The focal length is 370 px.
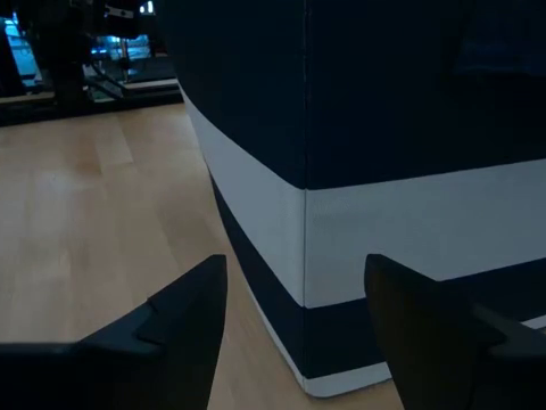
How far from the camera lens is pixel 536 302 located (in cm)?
21.7

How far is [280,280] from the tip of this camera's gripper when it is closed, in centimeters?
7.4

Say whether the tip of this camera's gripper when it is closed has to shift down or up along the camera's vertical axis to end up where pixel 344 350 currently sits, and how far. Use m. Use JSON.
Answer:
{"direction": "down", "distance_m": 0.056}

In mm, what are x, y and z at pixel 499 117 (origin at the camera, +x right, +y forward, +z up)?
(78, 130, 30)

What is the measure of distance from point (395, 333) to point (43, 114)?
2.289 ft

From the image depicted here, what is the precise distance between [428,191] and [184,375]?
0.369 ft

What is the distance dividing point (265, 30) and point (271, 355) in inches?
8.07

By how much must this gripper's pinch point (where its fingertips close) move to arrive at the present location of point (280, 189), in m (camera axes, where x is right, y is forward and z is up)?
(-0.004, 0.034, 0.025)

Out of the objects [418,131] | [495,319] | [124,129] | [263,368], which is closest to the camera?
[495,319]

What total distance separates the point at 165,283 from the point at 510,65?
0.883 ft

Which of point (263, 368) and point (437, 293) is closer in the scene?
point (437, 293)

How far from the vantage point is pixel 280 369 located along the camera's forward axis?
239 millimetres

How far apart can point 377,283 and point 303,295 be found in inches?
2.69

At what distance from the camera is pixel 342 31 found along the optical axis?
100 mm

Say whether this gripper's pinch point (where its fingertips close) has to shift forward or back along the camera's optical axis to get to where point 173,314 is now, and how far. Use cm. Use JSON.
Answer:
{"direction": "back", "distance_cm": 4.2}

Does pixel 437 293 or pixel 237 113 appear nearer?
pixel 437 293

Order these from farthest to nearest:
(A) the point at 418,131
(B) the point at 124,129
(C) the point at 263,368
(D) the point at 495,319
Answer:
(B) the point at 124,129, (C) the point at 263,368, (A) the point at 418,131, (D) the point at 495,319

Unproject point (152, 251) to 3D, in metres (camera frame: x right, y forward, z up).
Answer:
(-0.111, 0.336, -0.042)

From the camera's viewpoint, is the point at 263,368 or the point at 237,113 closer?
the point at 237,113

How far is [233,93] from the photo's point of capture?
158 mm

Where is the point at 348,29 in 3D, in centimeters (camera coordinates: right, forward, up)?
(2.0, 9.9, 4.7)

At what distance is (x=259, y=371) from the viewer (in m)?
0.24

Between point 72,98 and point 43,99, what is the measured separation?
0.06 meters

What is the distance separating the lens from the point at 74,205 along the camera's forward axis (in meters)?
0.40

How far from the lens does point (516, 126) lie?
5.29 inches

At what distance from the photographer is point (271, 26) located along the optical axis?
0.11 m

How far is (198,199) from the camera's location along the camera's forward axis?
1.362ft
